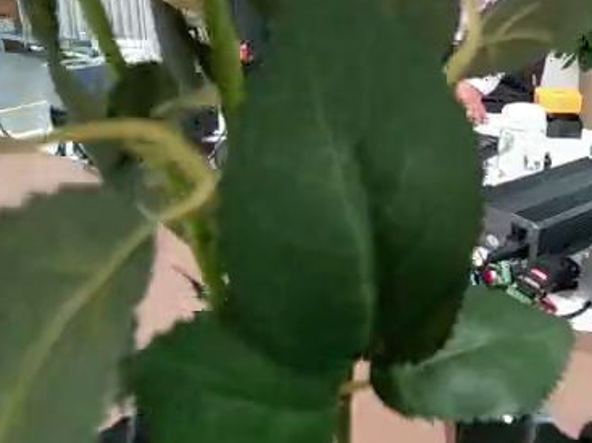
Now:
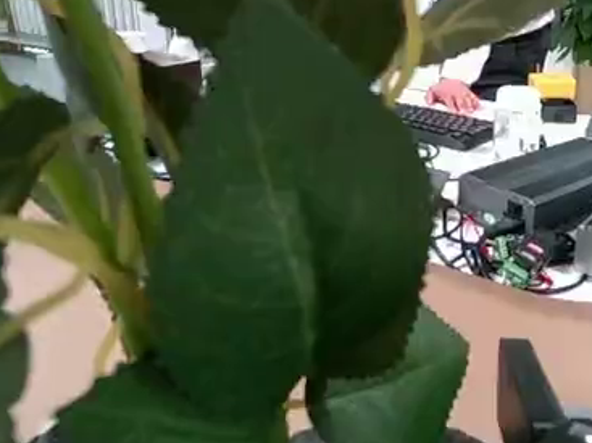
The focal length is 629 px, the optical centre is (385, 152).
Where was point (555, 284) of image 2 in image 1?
[559, 311]
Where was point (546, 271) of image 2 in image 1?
[549, 297]
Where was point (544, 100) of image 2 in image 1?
[550, 116]
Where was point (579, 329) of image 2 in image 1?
[582, 361]
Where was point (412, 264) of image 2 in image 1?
moved
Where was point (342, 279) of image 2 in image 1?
moved
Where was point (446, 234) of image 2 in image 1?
hidden
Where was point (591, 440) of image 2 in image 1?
on the gripper
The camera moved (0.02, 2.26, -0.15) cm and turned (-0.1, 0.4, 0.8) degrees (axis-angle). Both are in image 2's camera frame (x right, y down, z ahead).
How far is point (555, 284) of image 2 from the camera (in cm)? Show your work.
Match in image 1: (559, 311)
Lens distortion: small
With the camera's turn undone = (559, 311) rotated by (0.1, -0.4, -0.8) degrees = (556, 307)
Parallax in y = 307 - 284 = 23 px
Pixels from centre = 307 - 152 = 155 px
Depth = (focal length × move down - pixels from centre × move ahead) / parallax = (629 × 2.26 - 155 × (-0.15)) / 23 = (1421.54 - (-23.25)) / 23 = 1444.79 / 23 = 62.8 cm
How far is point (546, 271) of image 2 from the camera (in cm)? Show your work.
Match in image 1: (549, 297)
Lens distortion: small
With the camera's turn undone = (549, 297) rotated by (0.1, -0.4, -0.8) degrees = (546, 293)
Parallax in y = 293 - 271 = 22 px
Pixels from centre = 293 - 152 = 141 px
Depth = (focal length × move down - pixels from centre × move ahead) / parallax = (629 × 2.26 - 141 × (-0.15)) / 22 = (1421.54 - (-21.15)) / 22 = 1442.69 / 22 = 65.6 cm
